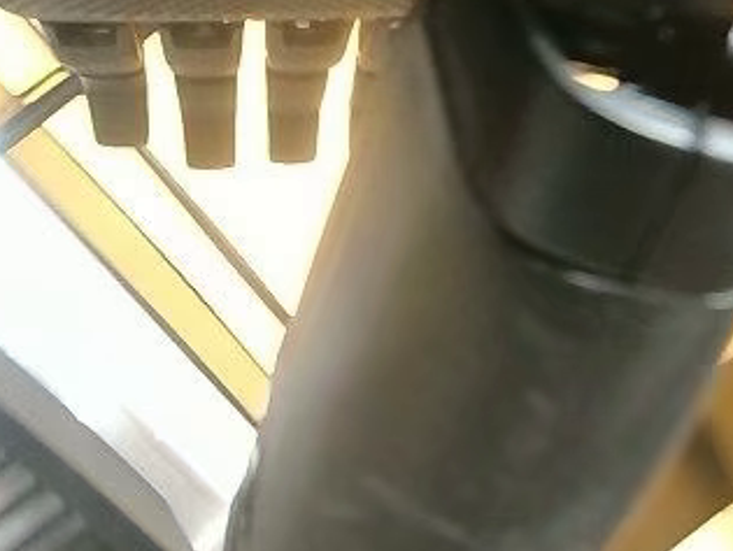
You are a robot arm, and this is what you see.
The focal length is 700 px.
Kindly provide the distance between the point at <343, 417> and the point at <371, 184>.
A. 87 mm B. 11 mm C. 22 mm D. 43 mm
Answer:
C.
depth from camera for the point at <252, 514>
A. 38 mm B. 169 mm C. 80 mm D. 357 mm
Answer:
C.
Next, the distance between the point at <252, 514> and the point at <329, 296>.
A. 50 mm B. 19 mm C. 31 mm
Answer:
C.
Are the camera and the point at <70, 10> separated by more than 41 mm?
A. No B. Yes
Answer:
B.
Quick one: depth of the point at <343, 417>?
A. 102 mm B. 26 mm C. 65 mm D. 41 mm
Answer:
C.
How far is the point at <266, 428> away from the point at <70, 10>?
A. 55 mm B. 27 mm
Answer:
A.
